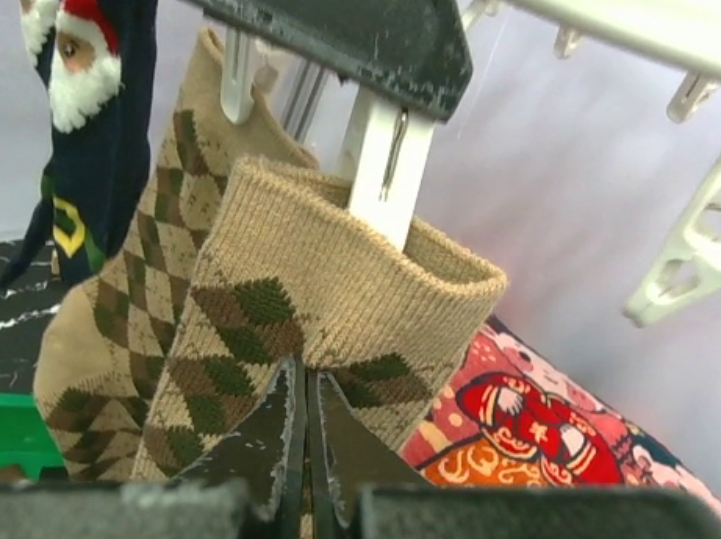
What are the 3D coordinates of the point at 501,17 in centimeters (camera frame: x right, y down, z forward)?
(14.2, -25.6, 64.8)

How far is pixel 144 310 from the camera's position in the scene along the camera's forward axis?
22.8 cm

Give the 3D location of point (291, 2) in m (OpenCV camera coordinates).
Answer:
(-0.012, -0.046, 0.108)

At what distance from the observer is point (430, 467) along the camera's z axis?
43.9 centimetres

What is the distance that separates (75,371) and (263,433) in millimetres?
186

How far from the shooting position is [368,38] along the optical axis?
115 mm

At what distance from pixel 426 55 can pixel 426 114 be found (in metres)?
0.01

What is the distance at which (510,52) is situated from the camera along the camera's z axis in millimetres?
647

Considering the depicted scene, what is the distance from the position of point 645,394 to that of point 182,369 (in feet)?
1.84

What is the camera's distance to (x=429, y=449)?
1.467 ft

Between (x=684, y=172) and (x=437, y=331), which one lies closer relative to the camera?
(x=437, y=331)

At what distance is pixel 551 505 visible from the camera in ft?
0.11

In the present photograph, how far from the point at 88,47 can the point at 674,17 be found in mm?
154

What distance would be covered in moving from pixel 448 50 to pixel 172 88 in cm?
64.6

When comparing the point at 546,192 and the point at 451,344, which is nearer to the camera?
the point at 451,344

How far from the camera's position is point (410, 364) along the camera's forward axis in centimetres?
13.4

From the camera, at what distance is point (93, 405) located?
255 millimetres

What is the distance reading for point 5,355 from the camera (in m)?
0.53

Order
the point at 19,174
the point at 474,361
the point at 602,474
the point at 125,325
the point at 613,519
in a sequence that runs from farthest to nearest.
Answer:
the point at 19,174 > the point at 474,361 > the point at 602,474 > the point at 125,325 > the point at 613,519

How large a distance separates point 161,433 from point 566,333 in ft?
1.82

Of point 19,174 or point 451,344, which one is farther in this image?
point 19,174

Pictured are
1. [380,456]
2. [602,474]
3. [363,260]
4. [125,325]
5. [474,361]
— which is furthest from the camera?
[474,361]

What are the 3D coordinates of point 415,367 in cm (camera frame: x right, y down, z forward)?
(1.2, 2.2, 13.5)
